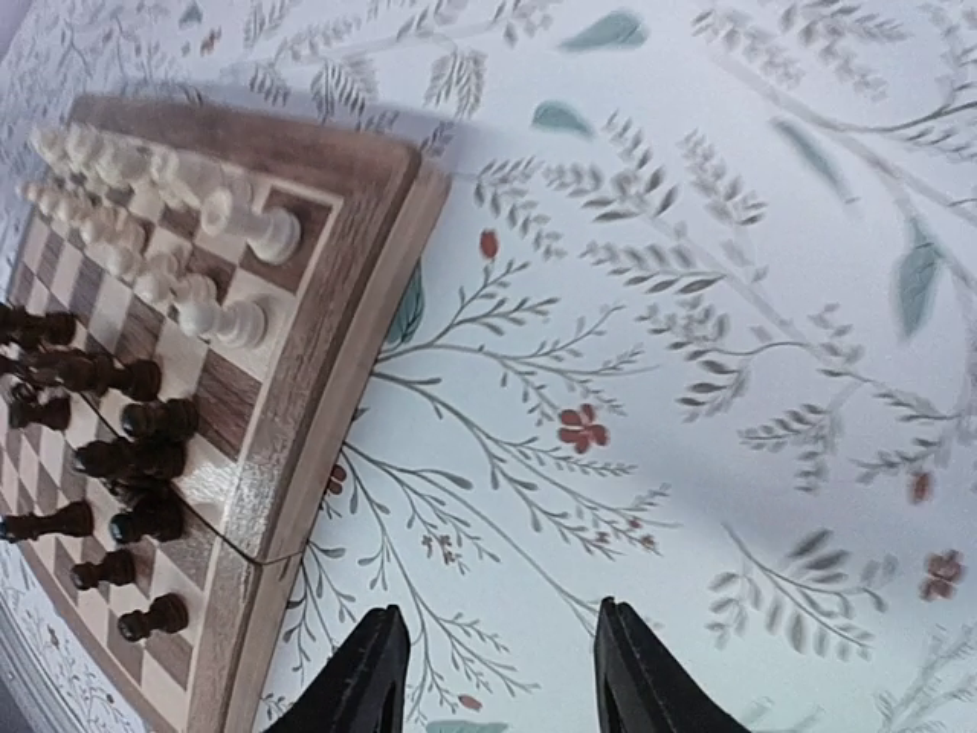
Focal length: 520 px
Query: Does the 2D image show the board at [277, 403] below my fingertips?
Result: No.
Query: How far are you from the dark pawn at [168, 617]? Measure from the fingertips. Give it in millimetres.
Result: The gap from the gripper tips to the dark pawn at [168, 617] is around 146 millimetres.
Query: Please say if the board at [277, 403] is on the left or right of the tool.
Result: Relative to the end effector, the board at [277, 403] falls on the left.
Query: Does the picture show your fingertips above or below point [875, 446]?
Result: In the picture, the fingertips are below point [875, 446].
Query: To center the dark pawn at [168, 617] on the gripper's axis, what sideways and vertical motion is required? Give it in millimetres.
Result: To line the gripper up with the dark pawn at [168, 617] in its own frame, it should move 124 millimetres left and 67 millimetres down.
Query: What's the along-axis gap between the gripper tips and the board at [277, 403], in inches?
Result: The forward distance from the fingertips along the gripper's pointing direction to the board at [277, 403] is 2.7 inches.
